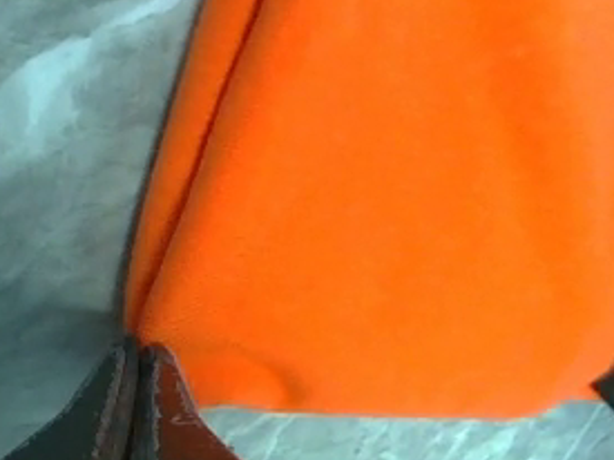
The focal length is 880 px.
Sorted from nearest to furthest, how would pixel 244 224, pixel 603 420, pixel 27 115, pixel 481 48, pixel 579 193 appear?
pixel 27 115
pixel 244 224
pixel 481 48
pixel 579 193
pixel 603 420

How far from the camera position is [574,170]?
0.20 metres

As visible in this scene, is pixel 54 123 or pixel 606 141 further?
pixel 606 141

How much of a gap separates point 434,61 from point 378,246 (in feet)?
0.12

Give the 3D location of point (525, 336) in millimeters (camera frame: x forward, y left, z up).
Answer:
(218, -52, -26)

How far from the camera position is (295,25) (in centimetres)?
14.7

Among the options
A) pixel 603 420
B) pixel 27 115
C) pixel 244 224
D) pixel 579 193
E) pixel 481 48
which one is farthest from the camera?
pixel 603 420

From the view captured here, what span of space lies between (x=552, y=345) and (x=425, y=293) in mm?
50

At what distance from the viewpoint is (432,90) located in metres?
0.17

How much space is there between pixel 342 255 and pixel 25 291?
6.4cm

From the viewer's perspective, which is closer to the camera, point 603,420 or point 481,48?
point 481,48

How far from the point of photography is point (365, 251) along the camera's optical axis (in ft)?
0.58

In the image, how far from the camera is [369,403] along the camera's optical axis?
7.71 inches

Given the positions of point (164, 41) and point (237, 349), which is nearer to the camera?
point (164, 41)

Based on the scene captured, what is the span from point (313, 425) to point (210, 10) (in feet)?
0.35

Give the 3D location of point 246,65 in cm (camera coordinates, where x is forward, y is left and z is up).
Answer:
(14.5, 1.0, 2.7)

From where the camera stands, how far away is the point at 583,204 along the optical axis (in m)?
0.21

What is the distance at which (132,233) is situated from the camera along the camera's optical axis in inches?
5.85

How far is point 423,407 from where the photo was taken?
0.681 ft

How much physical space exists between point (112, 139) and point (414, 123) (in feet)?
0.20

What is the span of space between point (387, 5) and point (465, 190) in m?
0.05

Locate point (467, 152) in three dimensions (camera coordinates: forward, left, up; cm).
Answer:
(18.6, -3.2, 1.6)

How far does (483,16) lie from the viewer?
0.17m
